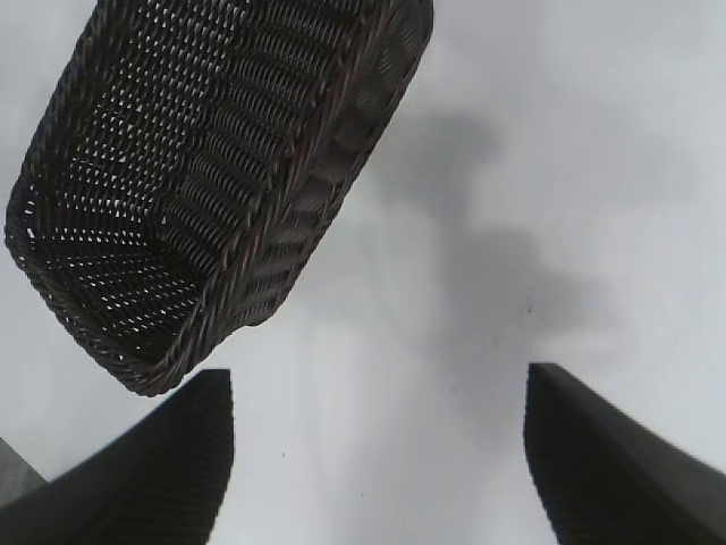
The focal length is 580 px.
**Question:** Could you work out the distance between the point at (516, 26) and the point at (625, 26)? (Unit: cm) Round it.
**Answer:** about 6 centimeters

**Question:** Estimate the distance that separates the point at (290, 446) and the point at (534, 283). (Unit: cm) Round it.
**Answer:** about 17 centimeters

**Question:** How far off is the point at (289, 305) from whoever took this picture? (Unit: cm) Round it.
**Answer:** about 37 centimeters

**Question:** Camera-to-point at (625, 26) range? (Unit: cm) Round it.
**Answer:** about 30 centimeters

